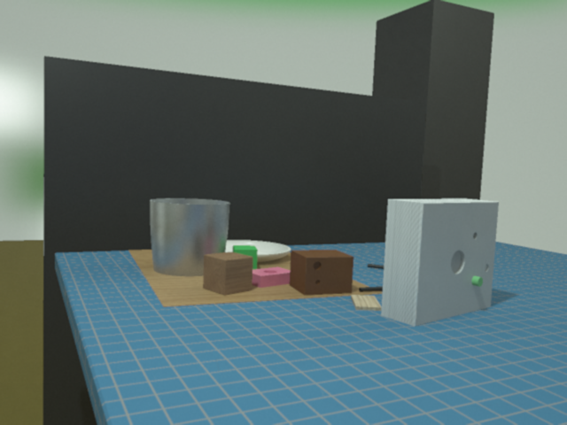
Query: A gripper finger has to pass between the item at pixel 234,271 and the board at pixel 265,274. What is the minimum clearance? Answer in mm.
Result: 21
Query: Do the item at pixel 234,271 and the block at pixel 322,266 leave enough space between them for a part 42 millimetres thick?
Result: yes
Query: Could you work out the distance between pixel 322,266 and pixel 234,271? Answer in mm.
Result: 119
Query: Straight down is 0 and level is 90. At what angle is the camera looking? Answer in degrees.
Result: 85
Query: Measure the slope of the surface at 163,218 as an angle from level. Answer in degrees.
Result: 88
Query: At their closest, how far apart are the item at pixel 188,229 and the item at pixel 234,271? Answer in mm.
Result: 61
